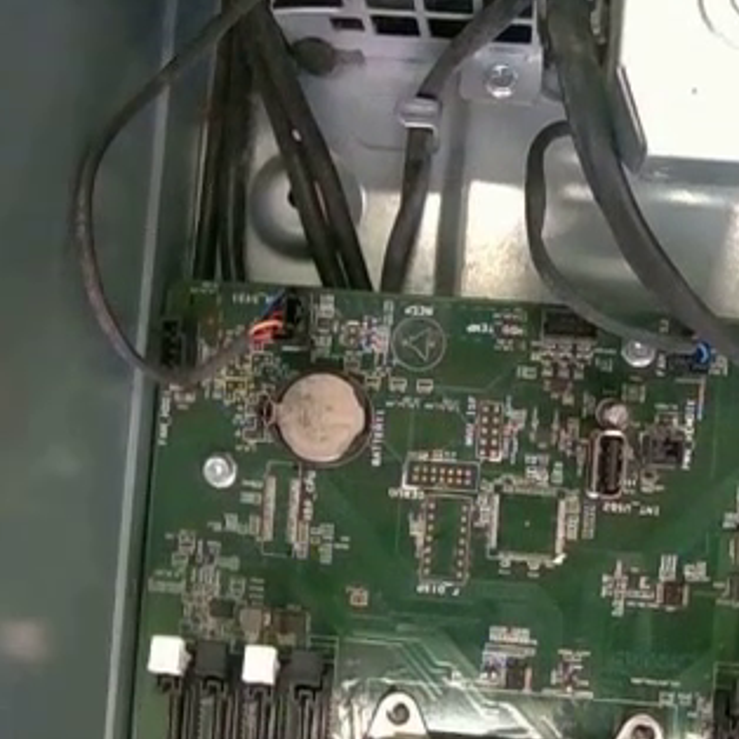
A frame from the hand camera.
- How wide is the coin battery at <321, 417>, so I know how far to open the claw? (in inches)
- 0.8 in.
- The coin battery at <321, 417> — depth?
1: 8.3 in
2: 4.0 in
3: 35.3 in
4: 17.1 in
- 1
